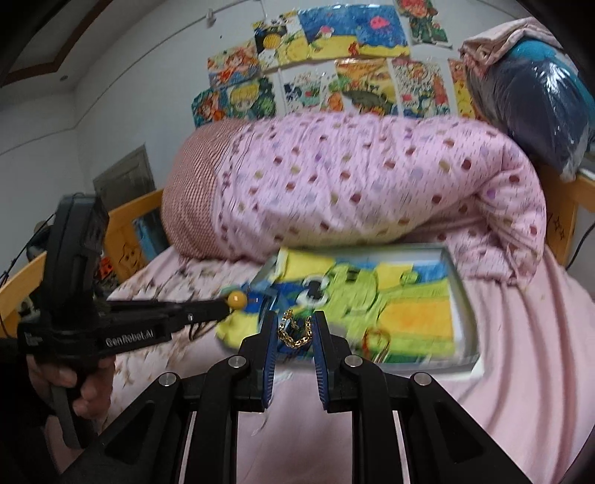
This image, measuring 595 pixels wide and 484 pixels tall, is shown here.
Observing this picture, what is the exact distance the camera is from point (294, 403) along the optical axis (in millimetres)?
223

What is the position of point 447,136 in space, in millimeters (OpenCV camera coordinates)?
(249, -199, 268)

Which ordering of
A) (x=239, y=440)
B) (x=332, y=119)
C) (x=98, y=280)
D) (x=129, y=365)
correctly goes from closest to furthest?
(x=239, y=440) → (x=129, y=365) → (x=332, y=119) → (x=98, y=280)

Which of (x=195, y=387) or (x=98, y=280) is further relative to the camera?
(x=98, y=280)

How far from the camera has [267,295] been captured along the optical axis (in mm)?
306

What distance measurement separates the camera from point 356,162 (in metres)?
0.359

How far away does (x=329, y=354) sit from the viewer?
0.278 feet

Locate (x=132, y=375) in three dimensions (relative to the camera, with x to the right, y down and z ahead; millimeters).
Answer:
(-259, 187, 265)

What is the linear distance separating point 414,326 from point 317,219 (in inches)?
9.04

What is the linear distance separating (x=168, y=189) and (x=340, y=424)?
2.165 feet

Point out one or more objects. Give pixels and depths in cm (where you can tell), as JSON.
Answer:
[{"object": "tray", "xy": [461, 298], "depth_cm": 25.9}, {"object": "gold chain", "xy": [296, 329]}]

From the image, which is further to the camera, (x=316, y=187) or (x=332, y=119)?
(x=332, y=119)

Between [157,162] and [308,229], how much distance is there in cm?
135.8

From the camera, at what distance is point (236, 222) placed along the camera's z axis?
43.8 centimetres

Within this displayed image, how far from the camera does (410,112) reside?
2.608 ft

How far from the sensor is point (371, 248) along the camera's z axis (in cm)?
41.1

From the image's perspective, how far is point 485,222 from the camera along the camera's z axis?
316 mm

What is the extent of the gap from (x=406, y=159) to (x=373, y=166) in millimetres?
58
